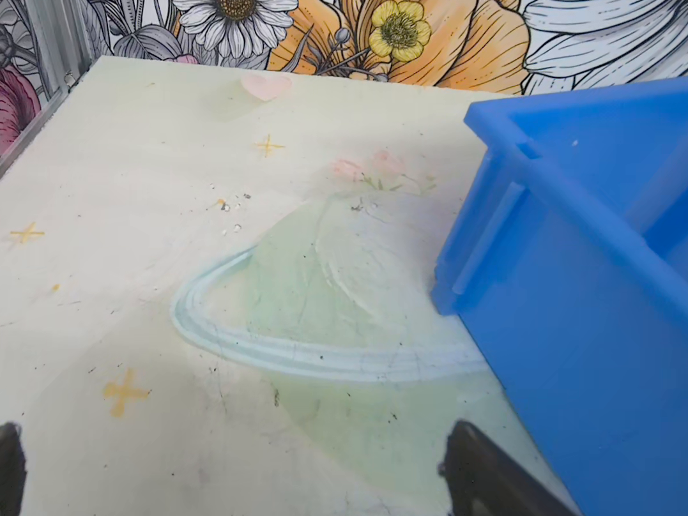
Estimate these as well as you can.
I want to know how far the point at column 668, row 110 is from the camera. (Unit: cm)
Depth: 26.3 centimetres.
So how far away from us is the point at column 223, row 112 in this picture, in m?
0.381 metres.
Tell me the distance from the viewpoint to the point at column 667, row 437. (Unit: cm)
Its depth is about 18.3 centimetres.
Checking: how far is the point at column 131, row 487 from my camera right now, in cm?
Roughly 18.9 centimetres from the viewpoint.
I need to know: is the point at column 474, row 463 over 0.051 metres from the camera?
yes
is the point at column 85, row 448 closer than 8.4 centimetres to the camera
no
